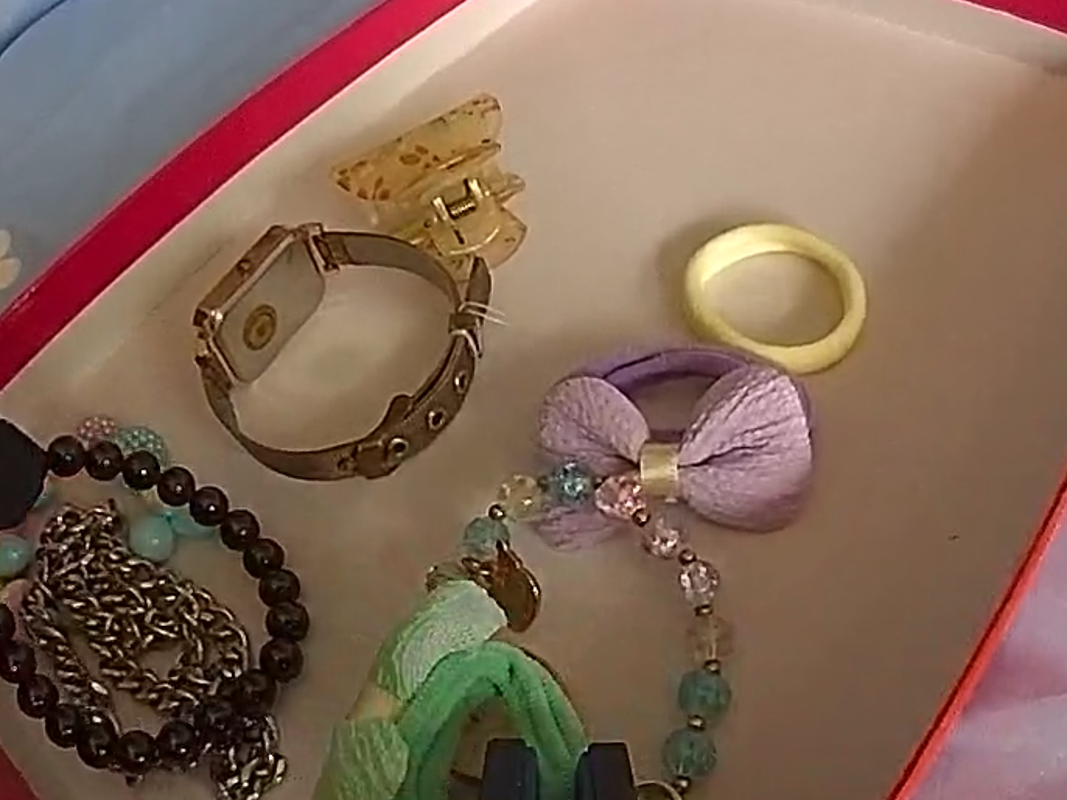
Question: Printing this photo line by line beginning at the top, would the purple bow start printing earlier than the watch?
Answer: no

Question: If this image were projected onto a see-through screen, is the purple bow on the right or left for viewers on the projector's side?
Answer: right

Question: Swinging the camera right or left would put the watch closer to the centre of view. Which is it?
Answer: left

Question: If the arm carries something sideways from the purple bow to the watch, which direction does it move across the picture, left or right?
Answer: left

